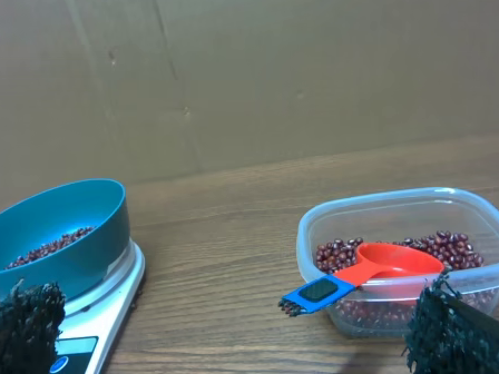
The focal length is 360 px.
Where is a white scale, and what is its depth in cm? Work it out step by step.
Pixel: (96, 312)
Opposite edges: (76, 298), (122, 322)
Span in pixels = √((122 - 76)² + (322 - 298)²) = 52 px
Real span ≈ 5.1 cm
Depth = focal length · real span / span in pixels = 360 · 5.1 / 52 = 35.3 cm
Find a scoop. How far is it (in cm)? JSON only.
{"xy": [385, 261], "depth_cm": 28.2}
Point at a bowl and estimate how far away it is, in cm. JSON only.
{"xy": [84, 203], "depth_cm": 44.5}
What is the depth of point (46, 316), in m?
0.087
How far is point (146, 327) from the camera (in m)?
0.347
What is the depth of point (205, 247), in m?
0.449
